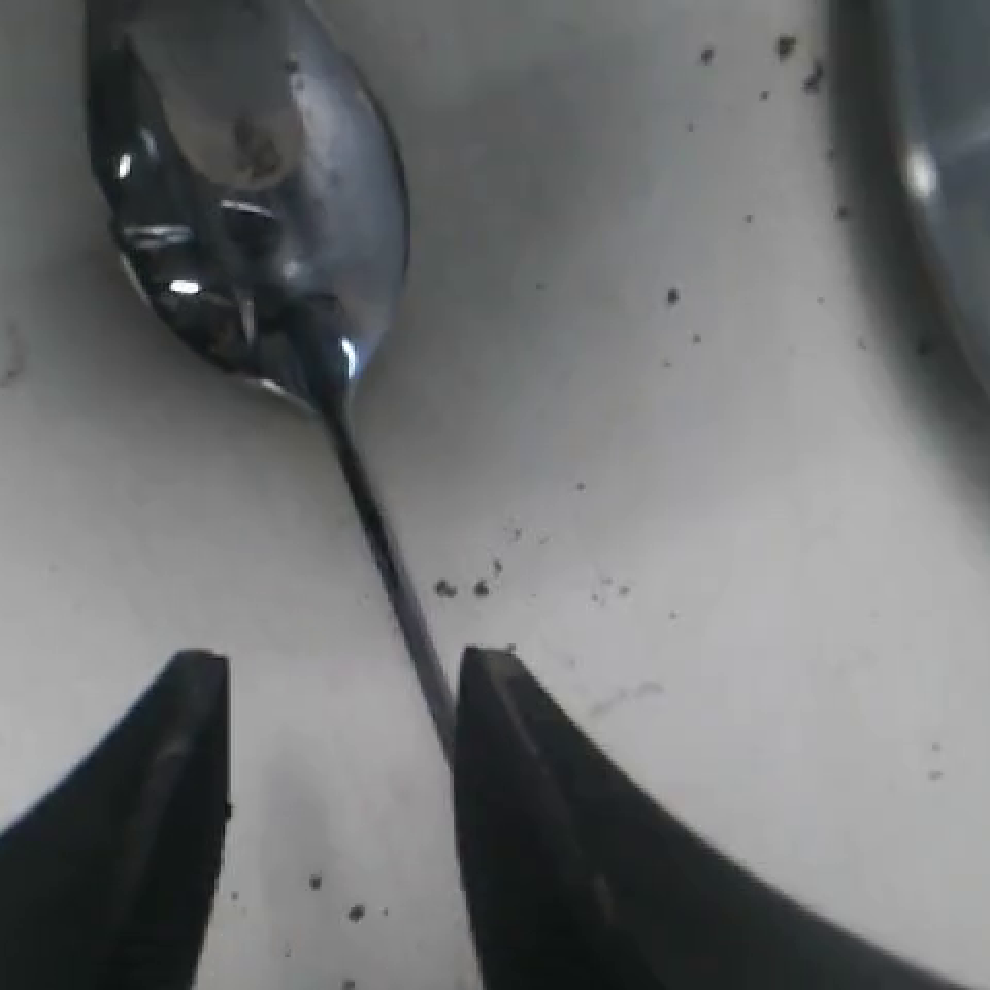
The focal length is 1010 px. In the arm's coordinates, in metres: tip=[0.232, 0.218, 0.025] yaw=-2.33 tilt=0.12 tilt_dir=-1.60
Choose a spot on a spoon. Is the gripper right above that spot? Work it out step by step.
Spoon: at (242, 143)
Going straight down, the gripper lands at: (326, 606)
Offset right in the image ≈ -0.012 m
Offset up in the image ≈ 0.065 m
Image right, in the arm's axes = (cos(yaw), sin(yaw)) = (cos(-2.33), sin(-2.33)) = (-0.688, -0.725)
Image up, in the arm's axes = (-sin(yaw), cos(yaw)) = (0.725, -0.688)
Move = offset right · image right + offset up · image up = -0.012 · (-0.688, -0.725) + 0.065 · (0.725, -0.688) = (0.055, -0.036) m
Target = tip + move = (0.232, 0.218) + (0.055, -0.036) = (0.287, 0.182) m
Distance to move = √(0.055² + (-0.036)²) = 0.066 m
Lined up (within 0.02 m)? 0.066 ≥ 0.02, so no
